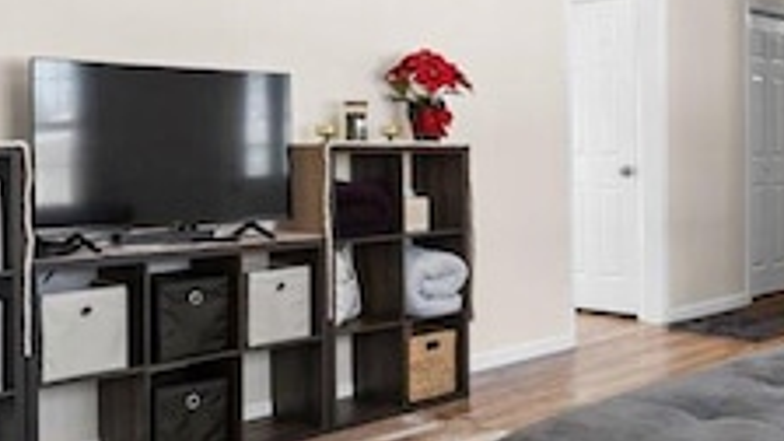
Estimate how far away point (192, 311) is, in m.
3.522
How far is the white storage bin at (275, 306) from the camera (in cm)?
377.7
